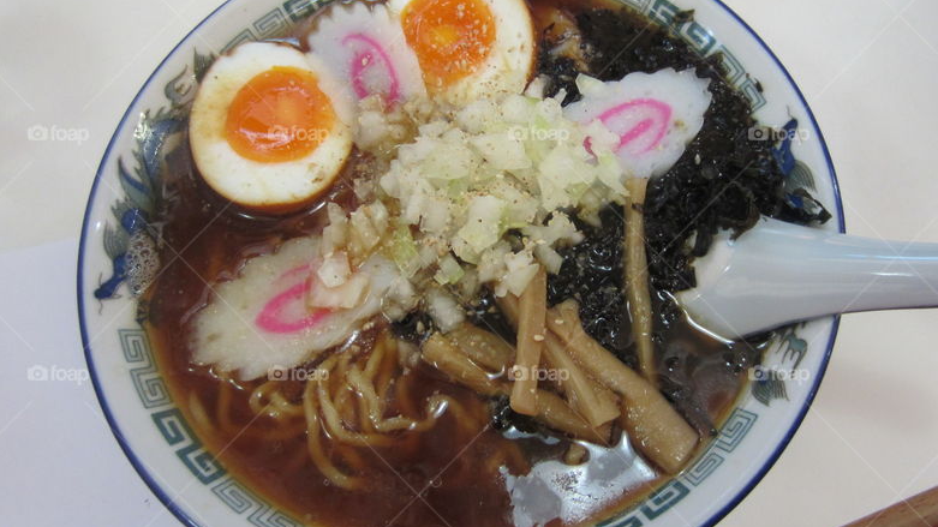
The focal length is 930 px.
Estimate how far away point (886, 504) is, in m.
0.254
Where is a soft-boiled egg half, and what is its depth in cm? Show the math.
Pixel: (269, 126)
Endpoints: (242, 45), (296, 207)
Span in pixels = √((296 - 242)² + (207 - 45)²) = 171 px
Real span ≈ 5.1 cm
Depth = focal length · real span / span in pixels = 930 · 5.1 / 171 = 27.7 cm
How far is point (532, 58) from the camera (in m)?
0.294
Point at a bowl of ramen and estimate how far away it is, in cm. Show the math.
Pixel: (450, 268)
Endpoints: (114, 424), (805, 106)
Span in pixels = √((805 - 114)² + (424 - 106)²) = 761 px
Real span ≈ 21.4 cm
Depth = focal length · real span / span in pixels = 930 · 21.4 / 761 = 26.2 cm
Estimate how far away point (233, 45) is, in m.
0.277
